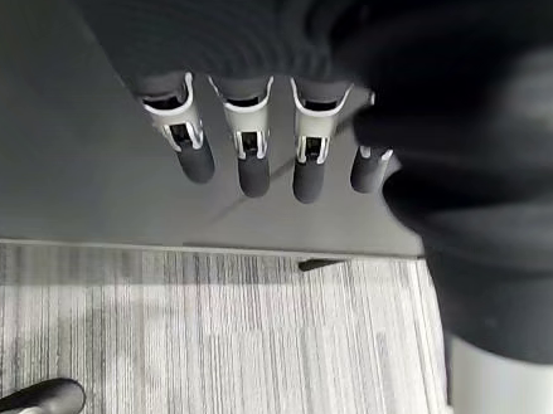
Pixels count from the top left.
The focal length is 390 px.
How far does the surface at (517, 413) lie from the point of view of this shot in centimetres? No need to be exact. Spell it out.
eight centimetres
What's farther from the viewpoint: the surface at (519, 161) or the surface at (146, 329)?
the surface at (146, 329)
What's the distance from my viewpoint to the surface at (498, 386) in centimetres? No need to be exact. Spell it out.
eight centimetres
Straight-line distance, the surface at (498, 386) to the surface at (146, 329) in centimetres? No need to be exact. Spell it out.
fifty-nine centimetres
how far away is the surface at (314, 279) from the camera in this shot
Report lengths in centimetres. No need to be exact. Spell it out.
seventy-nine centimetres
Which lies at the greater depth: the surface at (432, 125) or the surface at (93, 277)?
the surface at (93, 277)
